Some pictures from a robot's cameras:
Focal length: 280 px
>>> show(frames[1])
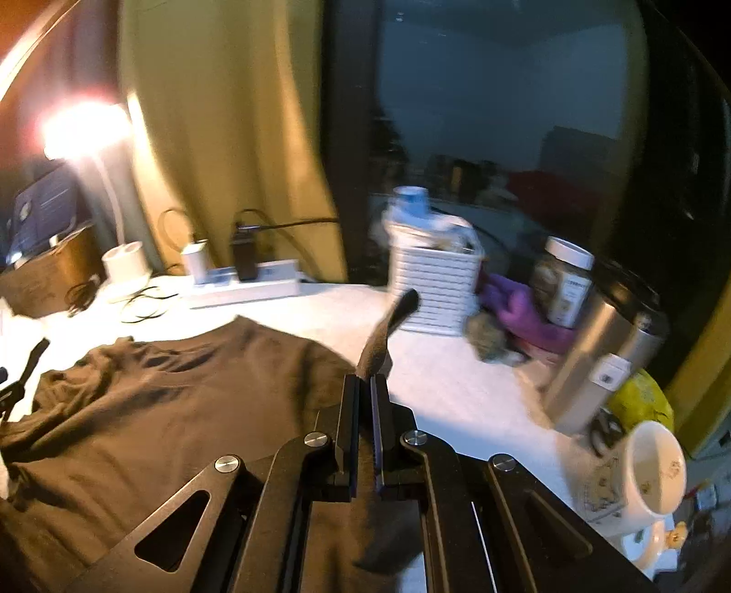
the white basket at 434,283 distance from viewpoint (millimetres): 309
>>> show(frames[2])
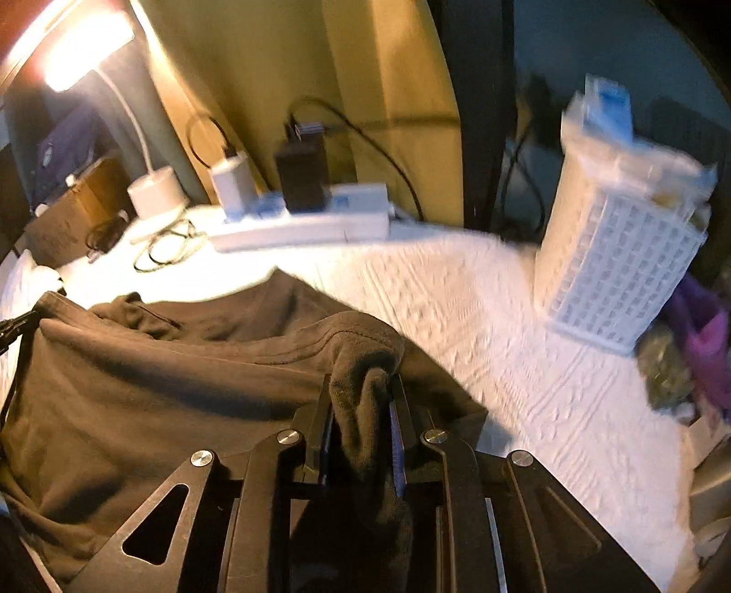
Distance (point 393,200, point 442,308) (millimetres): 129
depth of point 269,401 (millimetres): 140
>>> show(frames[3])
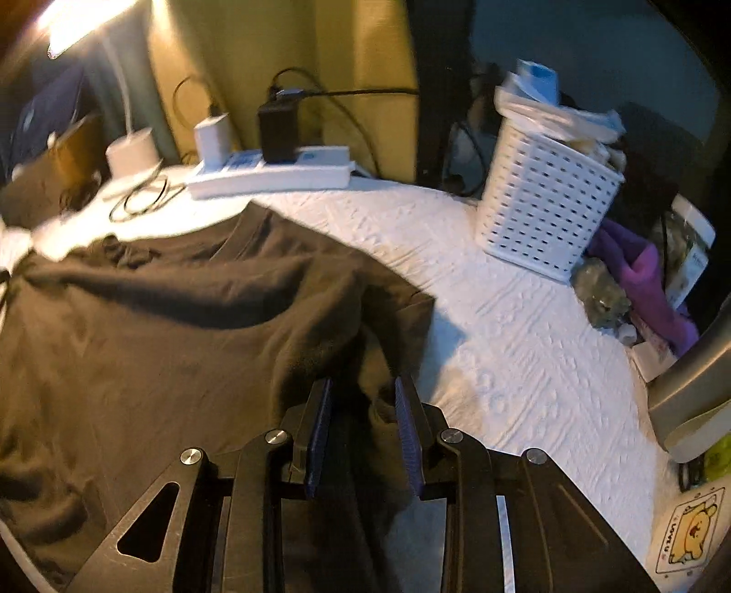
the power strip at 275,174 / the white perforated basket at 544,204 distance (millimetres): 251
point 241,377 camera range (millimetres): 140
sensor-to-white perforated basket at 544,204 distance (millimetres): 169
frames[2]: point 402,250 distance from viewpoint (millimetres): 242
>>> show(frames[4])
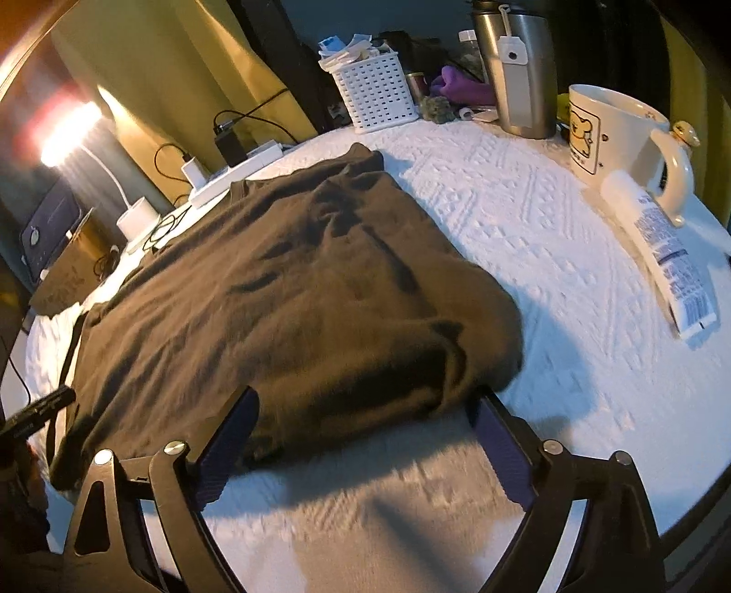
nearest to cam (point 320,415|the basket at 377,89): point 320,415
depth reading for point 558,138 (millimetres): 214
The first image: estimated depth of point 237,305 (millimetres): 390
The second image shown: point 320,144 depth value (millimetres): 205
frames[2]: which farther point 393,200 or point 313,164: point 393,200
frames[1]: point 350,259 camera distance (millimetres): 418
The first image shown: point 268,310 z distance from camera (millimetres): 385
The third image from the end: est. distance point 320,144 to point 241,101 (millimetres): 112
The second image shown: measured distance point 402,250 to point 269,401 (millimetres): 168
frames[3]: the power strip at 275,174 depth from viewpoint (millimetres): 257
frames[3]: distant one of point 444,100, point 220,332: point 444,100
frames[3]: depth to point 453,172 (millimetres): 266
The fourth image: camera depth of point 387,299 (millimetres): 149
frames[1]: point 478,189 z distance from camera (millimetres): 368
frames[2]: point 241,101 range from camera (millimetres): 204
